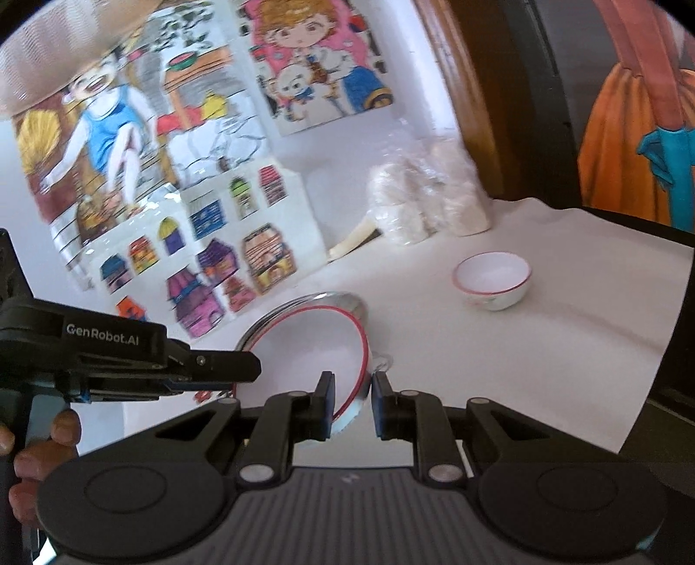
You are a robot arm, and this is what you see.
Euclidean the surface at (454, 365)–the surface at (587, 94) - 66 cm
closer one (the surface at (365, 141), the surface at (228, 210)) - The surface at (228, 210)
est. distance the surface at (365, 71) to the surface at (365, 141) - 15 cm
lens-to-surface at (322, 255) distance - 56 cm
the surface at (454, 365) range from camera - 28 cm
